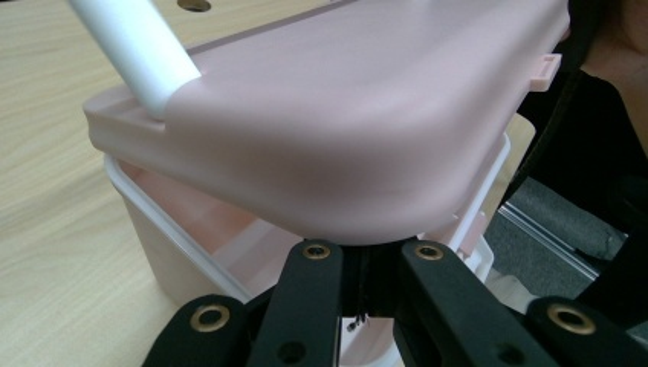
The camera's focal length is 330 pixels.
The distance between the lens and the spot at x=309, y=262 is 2.7 in.
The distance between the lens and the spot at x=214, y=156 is 3.6 in.
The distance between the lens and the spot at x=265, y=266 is 10.5 in.
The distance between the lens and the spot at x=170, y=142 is 4.0 in.
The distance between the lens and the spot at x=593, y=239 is 52.8 in.
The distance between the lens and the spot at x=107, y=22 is 3.2 in.
